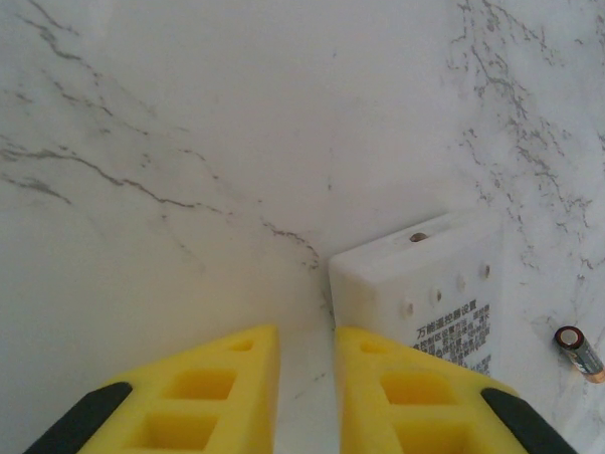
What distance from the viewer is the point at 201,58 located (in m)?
0.07

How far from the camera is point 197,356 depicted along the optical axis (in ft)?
0.24

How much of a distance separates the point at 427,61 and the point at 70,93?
7.9 centimetres

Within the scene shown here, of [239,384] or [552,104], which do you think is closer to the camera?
[239,384]

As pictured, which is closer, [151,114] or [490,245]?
[151,114]

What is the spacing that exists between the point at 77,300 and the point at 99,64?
41 millimetres

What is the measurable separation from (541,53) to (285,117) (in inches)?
3.52

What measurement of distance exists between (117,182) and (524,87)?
0.381ft

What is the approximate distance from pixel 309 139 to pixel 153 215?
0.04m

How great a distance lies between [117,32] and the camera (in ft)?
0.21

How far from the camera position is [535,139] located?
12.6 centimetres

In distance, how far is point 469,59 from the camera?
104 mm

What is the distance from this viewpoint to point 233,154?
7.8cm

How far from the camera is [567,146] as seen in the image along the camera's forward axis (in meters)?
0.14

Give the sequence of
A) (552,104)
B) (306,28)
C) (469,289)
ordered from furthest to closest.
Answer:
(552,104)
(469,289)
(306,28)

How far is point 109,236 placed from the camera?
0.07 m

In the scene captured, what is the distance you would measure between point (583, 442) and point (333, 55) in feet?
0.81

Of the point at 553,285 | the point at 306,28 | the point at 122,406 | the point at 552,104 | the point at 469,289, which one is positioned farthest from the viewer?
the point at 553,285

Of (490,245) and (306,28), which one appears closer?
(306,28)

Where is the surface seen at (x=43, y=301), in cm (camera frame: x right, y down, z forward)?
(-4.4, 1.3, 6.7)

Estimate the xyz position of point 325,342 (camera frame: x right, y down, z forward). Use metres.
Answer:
(0.006, 0.030, 0.101)

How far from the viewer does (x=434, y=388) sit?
0.07m

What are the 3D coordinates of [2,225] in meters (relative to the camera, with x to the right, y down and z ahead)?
(-0.047, 0.000, 0.062)
